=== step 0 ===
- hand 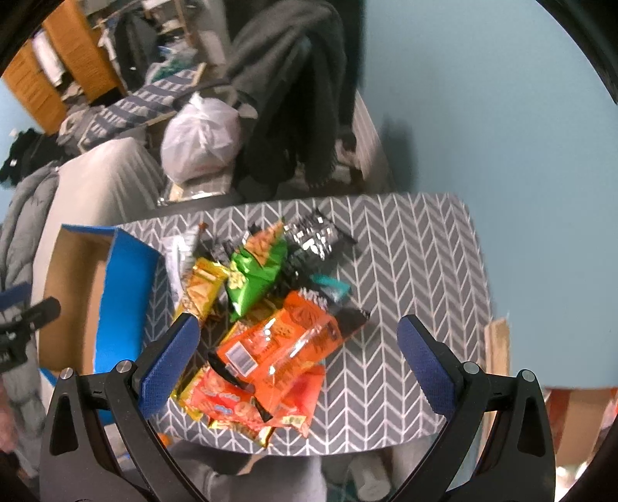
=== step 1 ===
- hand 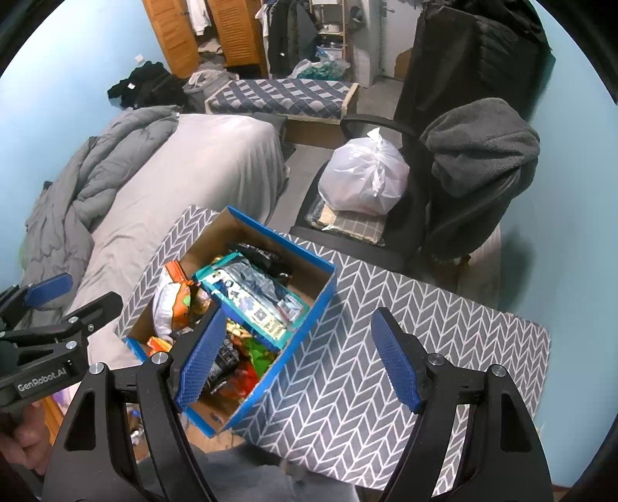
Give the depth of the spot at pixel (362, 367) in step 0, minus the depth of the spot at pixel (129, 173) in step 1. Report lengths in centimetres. -77.7 cm
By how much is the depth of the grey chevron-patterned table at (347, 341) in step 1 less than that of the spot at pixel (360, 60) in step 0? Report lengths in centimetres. 35.6 cm
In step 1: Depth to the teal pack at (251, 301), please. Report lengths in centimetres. 31.1 cm
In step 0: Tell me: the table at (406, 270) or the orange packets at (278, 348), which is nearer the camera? the orange packets
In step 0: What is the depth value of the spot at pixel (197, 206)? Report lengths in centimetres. 46.4 cm
